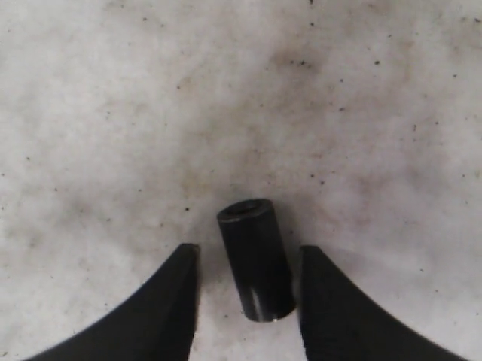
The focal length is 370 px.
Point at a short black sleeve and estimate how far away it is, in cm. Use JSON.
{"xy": [254, 267], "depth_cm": 11.1}
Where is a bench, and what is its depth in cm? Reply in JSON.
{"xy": [113, 113], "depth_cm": 11.8}
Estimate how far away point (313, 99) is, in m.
0.11
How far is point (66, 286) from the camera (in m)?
0.13
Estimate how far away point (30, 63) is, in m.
0.12
